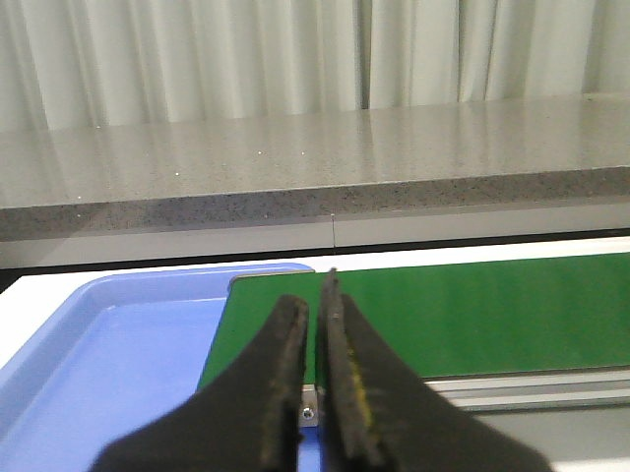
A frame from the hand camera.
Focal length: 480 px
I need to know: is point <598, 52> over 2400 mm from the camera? No.
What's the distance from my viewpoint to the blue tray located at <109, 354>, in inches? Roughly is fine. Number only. 18
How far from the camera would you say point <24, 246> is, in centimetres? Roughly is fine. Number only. 62
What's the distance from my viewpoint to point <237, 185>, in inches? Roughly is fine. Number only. 25
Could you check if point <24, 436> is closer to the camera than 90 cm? Yes.
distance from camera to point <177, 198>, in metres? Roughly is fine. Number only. 0.60
